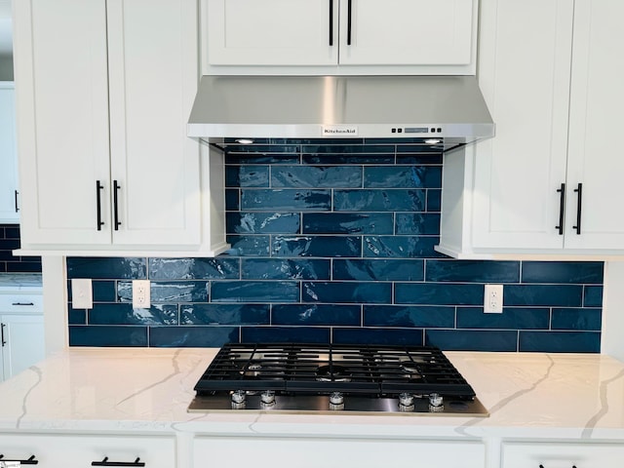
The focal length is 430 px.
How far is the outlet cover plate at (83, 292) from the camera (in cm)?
197.5
